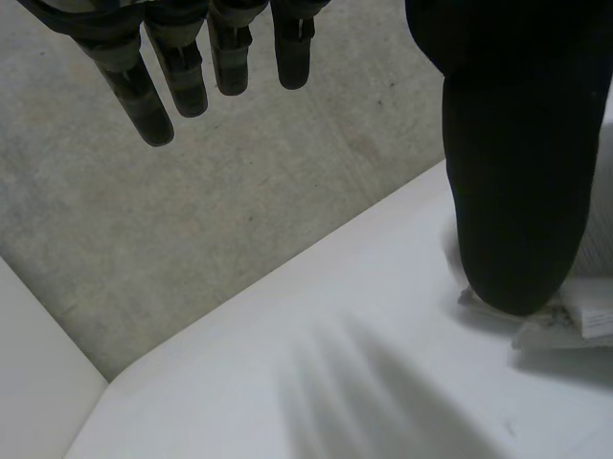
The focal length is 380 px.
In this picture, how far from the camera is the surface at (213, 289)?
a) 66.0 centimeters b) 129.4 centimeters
a)
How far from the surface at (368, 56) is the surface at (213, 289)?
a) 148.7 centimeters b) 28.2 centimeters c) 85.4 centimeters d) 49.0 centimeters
d)
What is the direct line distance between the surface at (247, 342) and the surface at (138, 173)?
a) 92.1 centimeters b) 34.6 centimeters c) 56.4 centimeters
b)
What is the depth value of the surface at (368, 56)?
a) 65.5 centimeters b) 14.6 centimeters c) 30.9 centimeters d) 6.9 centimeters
a)
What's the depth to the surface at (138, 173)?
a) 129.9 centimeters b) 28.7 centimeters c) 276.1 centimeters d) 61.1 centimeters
d)
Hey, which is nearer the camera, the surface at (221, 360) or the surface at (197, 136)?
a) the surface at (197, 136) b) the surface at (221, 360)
b)
